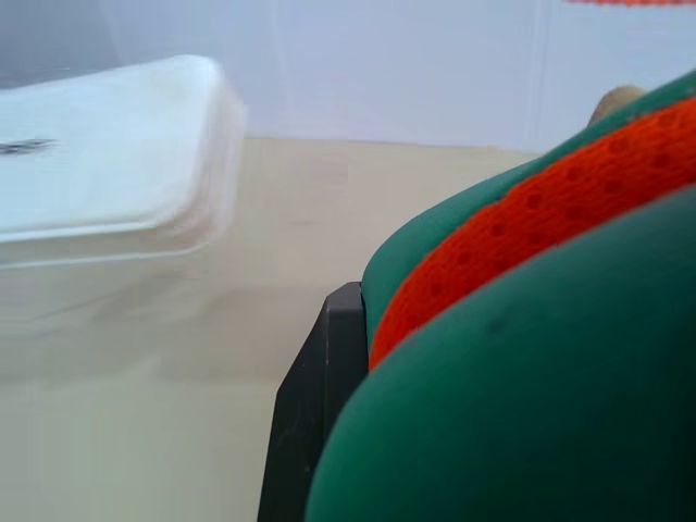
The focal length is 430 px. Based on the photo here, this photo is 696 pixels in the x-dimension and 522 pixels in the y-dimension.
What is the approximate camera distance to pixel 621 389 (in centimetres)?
5.5

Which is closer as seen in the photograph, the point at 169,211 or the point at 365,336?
the point at 365,336

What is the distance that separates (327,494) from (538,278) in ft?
0.150

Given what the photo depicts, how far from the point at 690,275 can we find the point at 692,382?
14 millimetres

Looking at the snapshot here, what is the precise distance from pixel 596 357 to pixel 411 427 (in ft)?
0.090

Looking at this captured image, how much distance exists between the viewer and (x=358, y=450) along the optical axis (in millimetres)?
64

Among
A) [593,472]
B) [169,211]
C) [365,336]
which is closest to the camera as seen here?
[593,472]

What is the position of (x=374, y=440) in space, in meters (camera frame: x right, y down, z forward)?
(0.005, 0.027, 0.064)

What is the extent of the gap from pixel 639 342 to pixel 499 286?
20 millimetres

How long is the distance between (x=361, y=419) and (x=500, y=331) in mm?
26

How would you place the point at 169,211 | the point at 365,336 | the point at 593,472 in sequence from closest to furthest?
the point at 593,472, the point at 365,336, the point at 169,211

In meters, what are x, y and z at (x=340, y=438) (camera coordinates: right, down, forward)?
(0.000, 0.028, 0.068)

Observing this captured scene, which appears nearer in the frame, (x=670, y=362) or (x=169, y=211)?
(x=670, y=362)

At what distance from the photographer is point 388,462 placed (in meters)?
0.061

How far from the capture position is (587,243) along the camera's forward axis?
0.066 m

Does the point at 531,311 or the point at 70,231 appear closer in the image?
the point at 531,311

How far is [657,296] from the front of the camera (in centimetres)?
5.8

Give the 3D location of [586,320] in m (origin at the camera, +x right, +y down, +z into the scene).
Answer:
(0.035, 0.009, 0.061)

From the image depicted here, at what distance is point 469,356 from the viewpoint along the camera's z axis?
0.065m

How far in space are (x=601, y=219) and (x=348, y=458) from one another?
51 mm

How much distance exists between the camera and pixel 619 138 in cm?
6.3

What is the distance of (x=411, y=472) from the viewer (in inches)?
2.32

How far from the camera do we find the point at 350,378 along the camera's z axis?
2.96 inches
